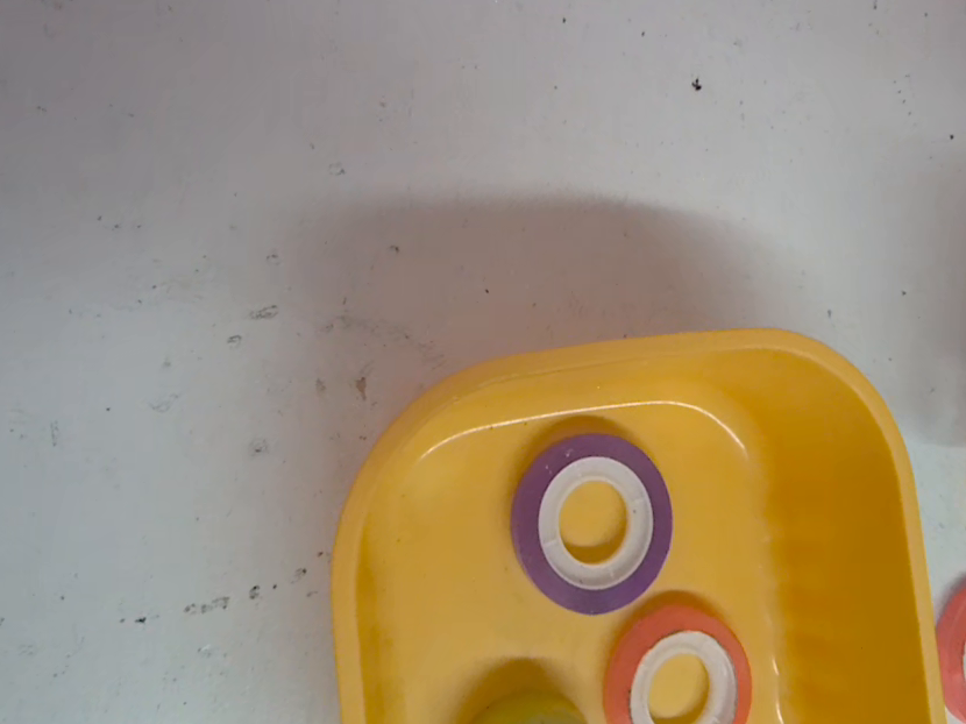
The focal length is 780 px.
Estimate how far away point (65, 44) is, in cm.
22.5
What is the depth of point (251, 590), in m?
0.231
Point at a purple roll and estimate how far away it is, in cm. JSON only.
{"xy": [590, 588], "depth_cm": 25.5}
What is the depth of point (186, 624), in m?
0.225
